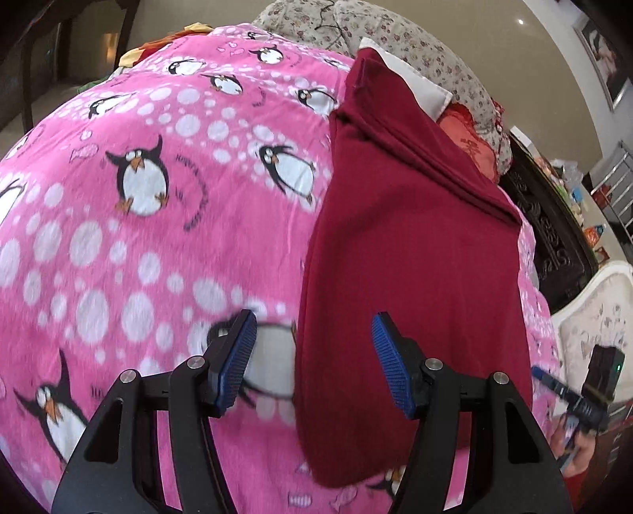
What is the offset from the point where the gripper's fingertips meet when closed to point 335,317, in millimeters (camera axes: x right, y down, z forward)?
(14, 0, 13)

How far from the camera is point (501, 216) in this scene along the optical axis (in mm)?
314

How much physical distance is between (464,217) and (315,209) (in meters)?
0.224

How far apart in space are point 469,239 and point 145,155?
1.092ft

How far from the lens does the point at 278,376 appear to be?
0.115m

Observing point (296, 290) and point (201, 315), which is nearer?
point (201, 315)

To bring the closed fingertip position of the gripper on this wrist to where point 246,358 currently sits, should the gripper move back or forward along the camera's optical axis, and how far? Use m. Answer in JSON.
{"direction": "back", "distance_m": 0.034}

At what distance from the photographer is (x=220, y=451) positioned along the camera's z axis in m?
0.081

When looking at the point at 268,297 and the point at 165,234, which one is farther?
the point at 268,297

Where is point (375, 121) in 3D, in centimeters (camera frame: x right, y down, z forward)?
(7.4, -16.4, 25.2)

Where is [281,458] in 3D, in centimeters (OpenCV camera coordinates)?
(-1.6, 10.0, 9.2)

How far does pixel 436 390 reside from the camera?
0.061 meters

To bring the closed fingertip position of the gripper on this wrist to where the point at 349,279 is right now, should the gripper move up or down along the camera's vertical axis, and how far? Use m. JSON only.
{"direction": "up", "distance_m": 0.022}

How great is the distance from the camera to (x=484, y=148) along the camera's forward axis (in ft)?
2.594

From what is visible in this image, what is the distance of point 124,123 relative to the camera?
0.357 ft

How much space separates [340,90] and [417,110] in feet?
0.358

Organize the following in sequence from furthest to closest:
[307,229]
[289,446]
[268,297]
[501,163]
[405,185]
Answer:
1. [501,163]
2. [405,185]
3. [307,229]
4. [268,297]
5. [289,446]

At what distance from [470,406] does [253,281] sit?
0.392 ft

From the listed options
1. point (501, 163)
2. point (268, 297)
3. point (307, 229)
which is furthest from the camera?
point (501, 163)

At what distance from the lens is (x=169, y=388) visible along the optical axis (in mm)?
60

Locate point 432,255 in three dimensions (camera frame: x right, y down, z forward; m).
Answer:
(0.111, -0.004, 0.209)

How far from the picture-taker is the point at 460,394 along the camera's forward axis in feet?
0.204

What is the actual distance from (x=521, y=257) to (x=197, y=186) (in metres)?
0.502

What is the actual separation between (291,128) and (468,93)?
1.053 metres

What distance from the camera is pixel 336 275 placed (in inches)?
6.20

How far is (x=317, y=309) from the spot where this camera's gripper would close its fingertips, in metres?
0.011

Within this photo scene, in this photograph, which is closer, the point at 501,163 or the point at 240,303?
the point at 240,303
